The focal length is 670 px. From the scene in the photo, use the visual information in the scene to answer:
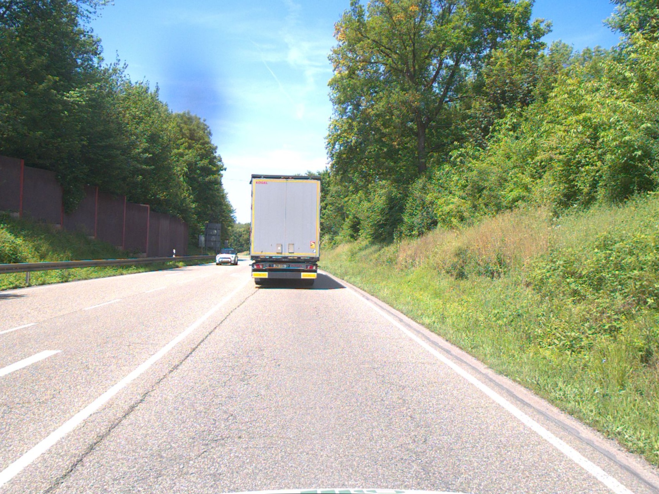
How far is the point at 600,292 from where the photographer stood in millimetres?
9831

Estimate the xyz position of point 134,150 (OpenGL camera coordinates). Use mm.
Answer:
(-13888, 6556, -46942)

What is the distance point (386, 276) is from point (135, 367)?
74.3 ft

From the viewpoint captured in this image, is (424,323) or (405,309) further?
(405,309)

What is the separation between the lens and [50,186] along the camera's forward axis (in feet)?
125

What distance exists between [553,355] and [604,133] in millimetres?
7879

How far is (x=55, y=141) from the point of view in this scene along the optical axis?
36.5 meters

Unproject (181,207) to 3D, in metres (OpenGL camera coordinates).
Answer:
(-15.00, 3.85, -67.30)

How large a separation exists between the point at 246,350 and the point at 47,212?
105 ft

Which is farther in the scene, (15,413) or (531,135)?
(531,135)

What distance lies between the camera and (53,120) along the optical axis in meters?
36.4

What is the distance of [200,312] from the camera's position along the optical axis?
15.2 m

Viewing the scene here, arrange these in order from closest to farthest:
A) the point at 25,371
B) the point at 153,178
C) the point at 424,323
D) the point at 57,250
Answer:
the point at 25,371, the point at 424,323, the point at 57,250, the point at 153,178

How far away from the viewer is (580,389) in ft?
22.4

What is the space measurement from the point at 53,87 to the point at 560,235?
108 ft

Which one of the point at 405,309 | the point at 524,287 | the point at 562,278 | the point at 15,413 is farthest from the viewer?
the point at 405,309

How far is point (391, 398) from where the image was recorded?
6807mm

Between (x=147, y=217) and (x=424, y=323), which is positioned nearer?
(x=424, y=323)

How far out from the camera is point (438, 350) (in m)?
10.3

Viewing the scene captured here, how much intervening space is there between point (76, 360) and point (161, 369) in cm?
139

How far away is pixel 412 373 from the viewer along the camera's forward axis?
8.30 meters

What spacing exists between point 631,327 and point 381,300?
11657 millimetres

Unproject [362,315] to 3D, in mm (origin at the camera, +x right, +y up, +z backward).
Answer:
(740, -1491, -15099)
